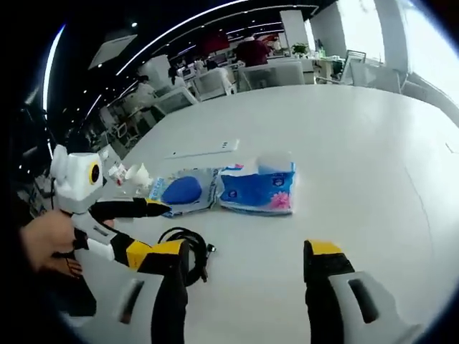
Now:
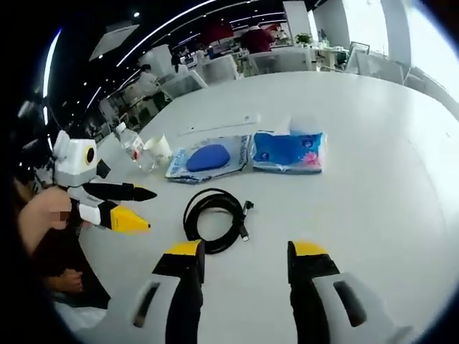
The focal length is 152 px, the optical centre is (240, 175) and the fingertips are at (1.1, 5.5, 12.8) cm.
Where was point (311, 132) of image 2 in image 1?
[282, 170]
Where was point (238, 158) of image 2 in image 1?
[207, 194]
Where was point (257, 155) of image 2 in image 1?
[225, 193]
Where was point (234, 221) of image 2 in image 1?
[197, 261]
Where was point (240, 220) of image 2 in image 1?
[204, 260]
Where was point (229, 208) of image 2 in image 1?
[194, 248]
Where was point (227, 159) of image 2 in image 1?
[198, 194]
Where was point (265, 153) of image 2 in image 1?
[234, 191]
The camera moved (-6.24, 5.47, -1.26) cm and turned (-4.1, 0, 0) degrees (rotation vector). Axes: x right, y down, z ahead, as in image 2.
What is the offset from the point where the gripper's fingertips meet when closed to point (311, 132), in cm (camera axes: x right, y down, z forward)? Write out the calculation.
Same point in image 1: (282, 170)
Lens distortion: too large to triangulate
Estimated depth ~ 25.6 cm
Right of the camera ~ 13.3 cm
Down from the camera ~ -8.1 cm
From the fingertips = (right, down, depth) - fingertips = (13.3, -8.1, 25.6) - (1.1, 5.5, 12.8) = (12.2, -13.6, 12.8) cm
Between the fingers? no
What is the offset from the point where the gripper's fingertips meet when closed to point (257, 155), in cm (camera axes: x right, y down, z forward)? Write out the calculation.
Same point in image 1: (225, 193)
Lens distortion: small
Without the rotation = (225, 193) rotated by (4.1, 0, 0) degrees = (225, 182)
Disparity in x = 225 - 257 = -32 px
Pixels from centre = 225 - 240 = -15 px
Depth = (focal length * move right - pixels from centre * move ahead) / disparity = (152 * (-6.24) - (-15) * (-1.26)) / (-32) = (-948.48 - 18.9) / (-32) = -967.38 / (-32) = 30.2 cm
Right of the camera ~ 3.4 cm
Down from the camera ~ -3.8 cm
From the fingertips = (right, down, depth) - fingertips = (3.4, -3.8, 30.2) - (1.1, 5.5, 12.8) = (2.3, -9.3, 17.4) cm
Between the fingers? no
